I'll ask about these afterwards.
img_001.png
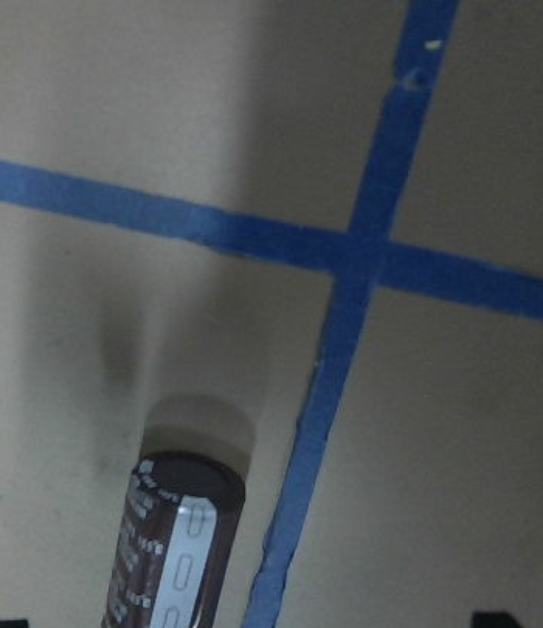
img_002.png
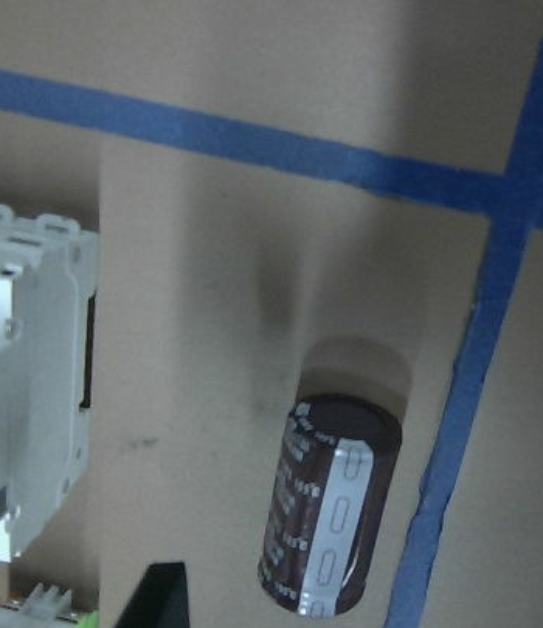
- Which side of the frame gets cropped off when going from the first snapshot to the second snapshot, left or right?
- right
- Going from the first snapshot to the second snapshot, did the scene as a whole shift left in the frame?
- no
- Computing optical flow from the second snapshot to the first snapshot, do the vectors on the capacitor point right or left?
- left
